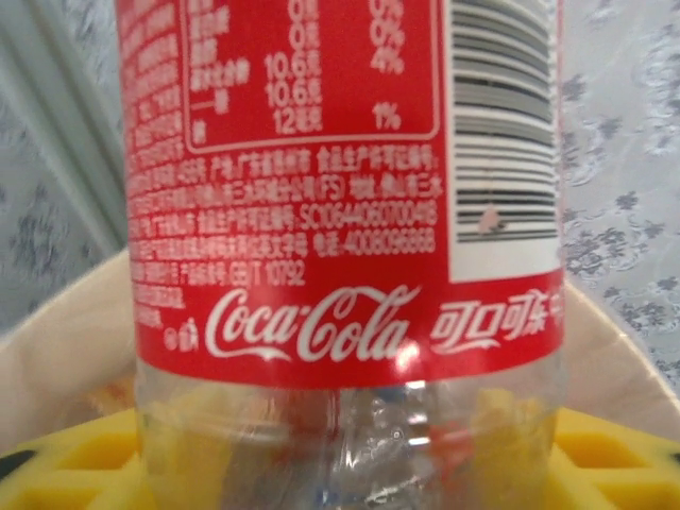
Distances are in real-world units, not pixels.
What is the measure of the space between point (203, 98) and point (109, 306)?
170 millimetres

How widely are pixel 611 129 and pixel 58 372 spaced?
296mm

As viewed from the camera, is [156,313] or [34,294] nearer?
[156,313]

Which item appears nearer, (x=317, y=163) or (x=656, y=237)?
(x=317, y=163)

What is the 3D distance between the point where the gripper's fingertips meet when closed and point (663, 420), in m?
0.124

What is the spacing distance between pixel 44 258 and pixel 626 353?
36.1 cm

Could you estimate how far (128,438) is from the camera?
0.230ft

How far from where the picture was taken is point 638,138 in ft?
0.744

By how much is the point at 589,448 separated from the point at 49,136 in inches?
13.49

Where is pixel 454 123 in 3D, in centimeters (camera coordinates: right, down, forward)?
(1.4, -1.7, 5.4)

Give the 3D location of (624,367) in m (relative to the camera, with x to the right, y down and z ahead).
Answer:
(0.106, 0.043, 0.157)

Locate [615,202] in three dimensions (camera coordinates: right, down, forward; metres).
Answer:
(0.169, -0.033, 0.257)

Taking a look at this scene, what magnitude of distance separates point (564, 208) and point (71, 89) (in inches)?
13.13

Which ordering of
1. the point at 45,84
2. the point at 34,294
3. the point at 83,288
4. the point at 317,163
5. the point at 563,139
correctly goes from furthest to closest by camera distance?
the point at 34,294 → the point at 45,84 → the point at 563,139 → the point at 83,288 → the point at 317,163

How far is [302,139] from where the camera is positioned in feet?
0.165

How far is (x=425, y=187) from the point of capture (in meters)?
0.052

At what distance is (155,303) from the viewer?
6.1 cm

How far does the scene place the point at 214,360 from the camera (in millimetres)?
56

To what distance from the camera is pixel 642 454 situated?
0.203ft

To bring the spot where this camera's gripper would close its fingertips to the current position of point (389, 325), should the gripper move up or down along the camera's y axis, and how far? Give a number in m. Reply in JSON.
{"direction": "up", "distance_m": 0.026}

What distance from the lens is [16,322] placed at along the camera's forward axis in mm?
290

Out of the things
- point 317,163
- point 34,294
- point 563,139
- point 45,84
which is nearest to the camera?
point 317,163

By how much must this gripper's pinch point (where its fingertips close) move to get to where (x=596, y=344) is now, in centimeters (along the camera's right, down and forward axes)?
(9.9, 0.1, 7.2)

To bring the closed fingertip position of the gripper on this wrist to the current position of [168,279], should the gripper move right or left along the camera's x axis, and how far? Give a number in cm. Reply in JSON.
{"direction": "left", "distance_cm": 2.6}

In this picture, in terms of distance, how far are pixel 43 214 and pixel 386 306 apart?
33.2cm

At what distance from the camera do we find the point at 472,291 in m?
0.055
